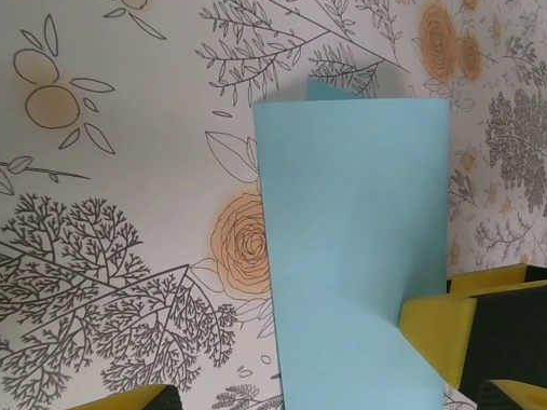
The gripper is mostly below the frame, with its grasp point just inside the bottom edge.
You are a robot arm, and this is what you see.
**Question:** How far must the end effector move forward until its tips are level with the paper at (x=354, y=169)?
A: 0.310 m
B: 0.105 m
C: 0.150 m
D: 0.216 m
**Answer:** B

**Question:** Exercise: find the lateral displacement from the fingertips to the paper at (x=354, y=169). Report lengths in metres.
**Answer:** right by 0.012 m

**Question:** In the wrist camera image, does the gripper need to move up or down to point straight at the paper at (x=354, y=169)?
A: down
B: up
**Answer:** B

